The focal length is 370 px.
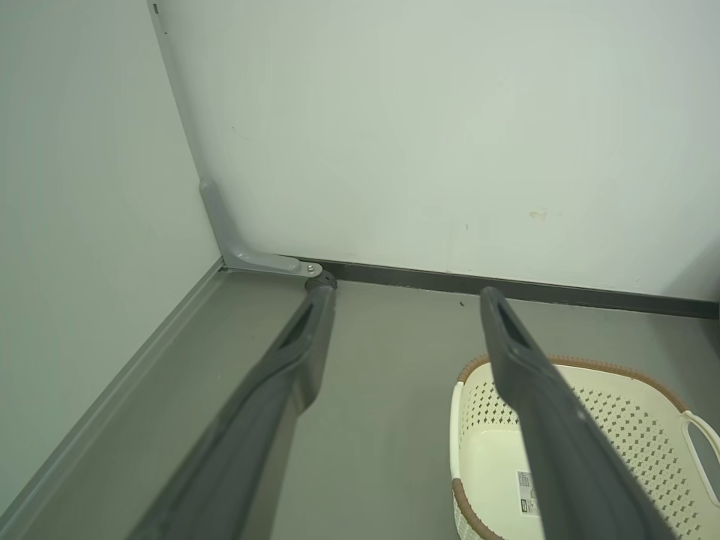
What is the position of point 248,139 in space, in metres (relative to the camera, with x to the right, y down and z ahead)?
(-0.200, -0.240, 0.703)

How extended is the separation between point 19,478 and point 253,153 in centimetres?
58.4

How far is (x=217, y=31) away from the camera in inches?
23.85

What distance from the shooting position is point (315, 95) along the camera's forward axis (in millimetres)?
626

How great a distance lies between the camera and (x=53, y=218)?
18.87 inches

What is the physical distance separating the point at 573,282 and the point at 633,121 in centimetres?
32.2

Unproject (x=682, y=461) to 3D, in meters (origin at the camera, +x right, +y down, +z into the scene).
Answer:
(0.389, 0.233, 0.376)

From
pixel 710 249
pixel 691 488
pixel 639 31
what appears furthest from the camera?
pixel 710 249

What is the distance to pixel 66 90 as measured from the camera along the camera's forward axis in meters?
0.476

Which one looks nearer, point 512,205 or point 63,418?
point 63,418

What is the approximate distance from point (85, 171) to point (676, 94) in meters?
0.831

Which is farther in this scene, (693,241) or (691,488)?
(693,241)

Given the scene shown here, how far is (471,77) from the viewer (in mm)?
547

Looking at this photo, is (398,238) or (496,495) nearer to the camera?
(496,495)

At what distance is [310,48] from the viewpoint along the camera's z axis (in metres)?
0.584

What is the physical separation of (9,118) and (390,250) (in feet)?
1.903

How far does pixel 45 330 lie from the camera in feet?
1.566

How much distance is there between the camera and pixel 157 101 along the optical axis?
619 mm

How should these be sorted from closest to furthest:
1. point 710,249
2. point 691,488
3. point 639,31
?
point 691,488 < point 639,31 < point 710,249

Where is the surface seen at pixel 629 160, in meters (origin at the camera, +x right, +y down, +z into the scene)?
(0.441, -0.182, 0.548)

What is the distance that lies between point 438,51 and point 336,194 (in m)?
0.305

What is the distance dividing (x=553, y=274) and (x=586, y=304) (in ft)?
0.354

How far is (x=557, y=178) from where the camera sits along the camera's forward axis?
59.7 cm
